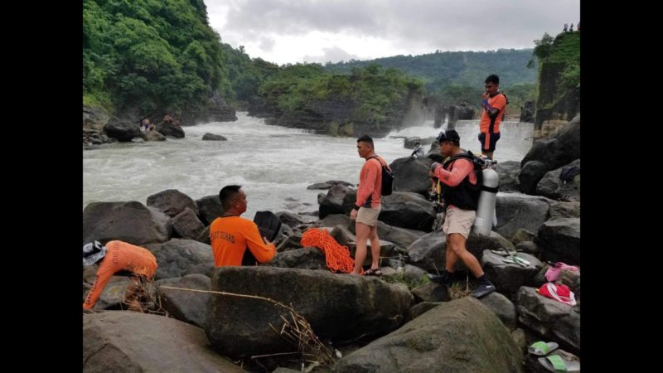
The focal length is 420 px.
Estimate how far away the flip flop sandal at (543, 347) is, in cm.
368.6
